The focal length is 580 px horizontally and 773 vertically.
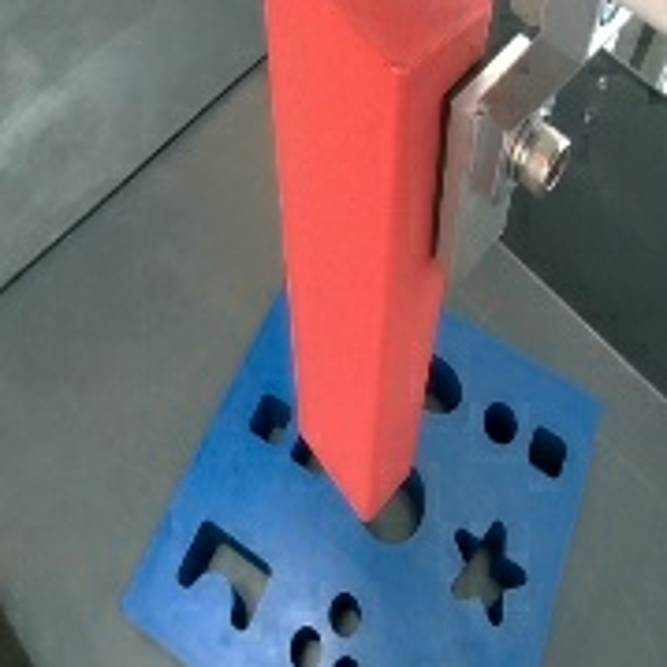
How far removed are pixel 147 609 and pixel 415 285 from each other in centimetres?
28.1

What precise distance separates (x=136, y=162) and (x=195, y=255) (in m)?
0.095

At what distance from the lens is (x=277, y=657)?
344 mm

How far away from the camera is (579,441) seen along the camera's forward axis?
1.239 feet

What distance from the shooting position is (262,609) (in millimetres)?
353

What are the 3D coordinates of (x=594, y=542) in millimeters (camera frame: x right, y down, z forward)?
(184, 110, 404)

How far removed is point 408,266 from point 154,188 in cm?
43.7

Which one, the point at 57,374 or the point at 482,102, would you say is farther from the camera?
the point at 57,374

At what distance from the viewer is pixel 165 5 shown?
1.734 feet

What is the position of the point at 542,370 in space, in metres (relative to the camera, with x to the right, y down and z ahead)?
(0.145, 0.019, 0.396)

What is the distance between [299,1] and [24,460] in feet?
1.371

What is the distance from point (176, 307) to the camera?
19.07 inches

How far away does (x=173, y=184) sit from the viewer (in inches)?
20.79

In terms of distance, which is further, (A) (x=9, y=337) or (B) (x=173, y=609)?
(A) (x=9, y=337)

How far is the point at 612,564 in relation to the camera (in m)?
0.398

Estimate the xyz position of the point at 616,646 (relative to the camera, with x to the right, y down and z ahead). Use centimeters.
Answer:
(18.7, 15.5, 38.0)

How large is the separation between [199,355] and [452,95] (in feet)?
1.261

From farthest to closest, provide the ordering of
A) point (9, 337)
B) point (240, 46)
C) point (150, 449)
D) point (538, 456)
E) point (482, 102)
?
point (240, 46), point (9, 337), point (150, 449), point (538, 456), point (482, 102)

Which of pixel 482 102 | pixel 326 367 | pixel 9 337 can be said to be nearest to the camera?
pixel 482 102

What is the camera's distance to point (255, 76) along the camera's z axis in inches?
22.44

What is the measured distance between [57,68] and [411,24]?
480mm

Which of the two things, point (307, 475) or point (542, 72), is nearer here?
point (542, 72)

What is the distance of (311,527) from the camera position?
0.368 meters
